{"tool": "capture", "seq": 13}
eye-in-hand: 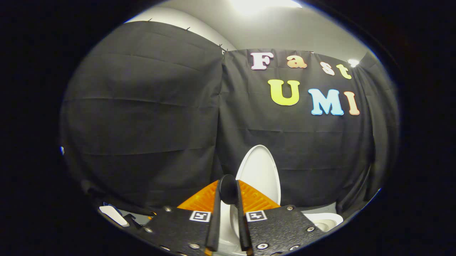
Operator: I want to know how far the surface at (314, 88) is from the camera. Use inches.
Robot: Along the camera's viewing axis, the surface at (314, 88) is 32.7 inches out.
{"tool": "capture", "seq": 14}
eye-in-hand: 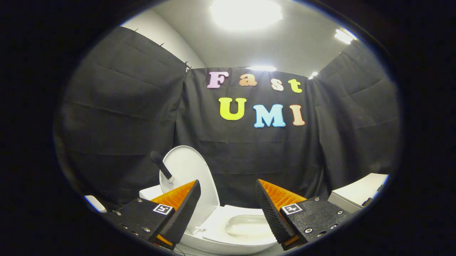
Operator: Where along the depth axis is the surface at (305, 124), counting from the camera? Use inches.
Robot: In this image, the depth of the surface at (305, 124) is roughly 46.4 inches.
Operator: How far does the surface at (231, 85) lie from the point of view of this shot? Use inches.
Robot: By my estimate, the surface at (231, 85) is 53.3 inches from the camera.
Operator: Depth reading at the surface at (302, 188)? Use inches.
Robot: The distance from the camera to the surface at (302, 188) is 41.3 inches.
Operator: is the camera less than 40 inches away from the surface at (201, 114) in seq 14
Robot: no
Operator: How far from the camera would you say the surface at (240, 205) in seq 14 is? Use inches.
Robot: The camera is separated from the surface at (240, 205) in seq 14 by 41.7 inches.
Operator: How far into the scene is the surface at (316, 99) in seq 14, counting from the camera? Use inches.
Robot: The image puts the surface at (316, 99) in seq 14 at a depth of 44.8 inches.
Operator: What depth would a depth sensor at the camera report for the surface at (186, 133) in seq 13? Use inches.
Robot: The depth of the surface at (186, 133) in seq 13 is 31.6 inches.
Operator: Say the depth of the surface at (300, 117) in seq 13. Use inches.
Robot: The distance from the camera to the surface at (300, 117) in seq 13 is 34.5 inches.
